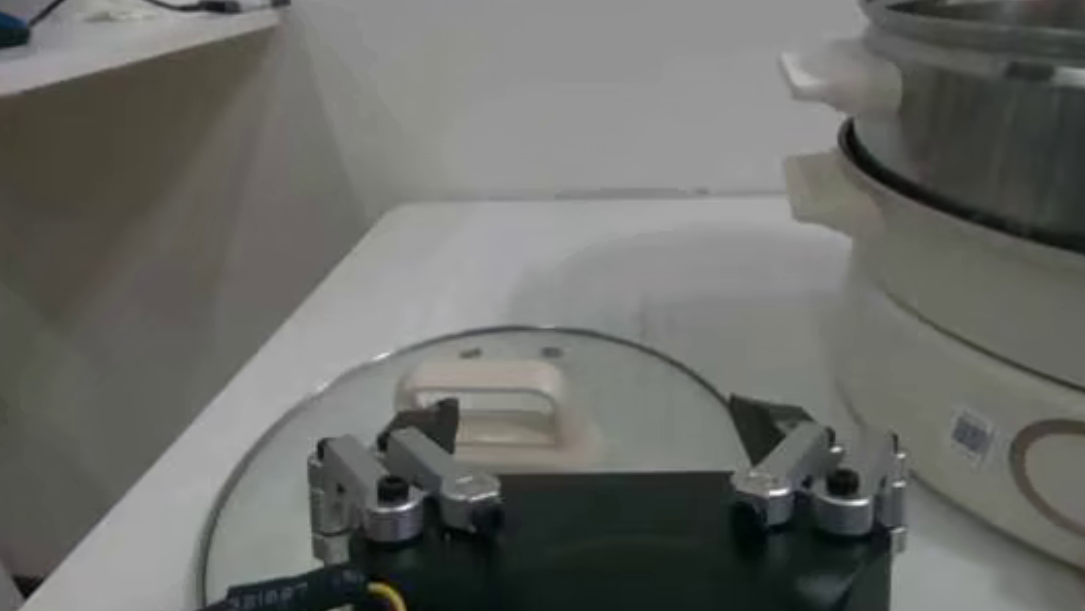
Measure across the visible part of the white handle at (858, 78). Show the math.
Physical span ≈ 4.8 cm
Opposite edges: (786, 78), (900, 78)
Span in pixels = 900 − 786 = 114 px
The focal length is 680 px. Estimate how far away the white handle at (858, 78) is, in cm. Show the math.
Distance = focal length × physical span ÷ span in pixels = 680 × 4.8 ÷ 114 = 28.6 cm
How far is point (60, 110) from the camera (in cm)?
74.8
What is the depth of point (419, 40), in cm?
67.3
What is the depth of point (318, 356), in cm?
48.4
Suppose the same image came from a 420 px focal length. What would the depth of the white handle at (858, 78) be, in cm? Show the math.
Distance = focal length × physical span ÷ span in pixels = 420 × 4.8 ÷ 114 = 17.7 cm
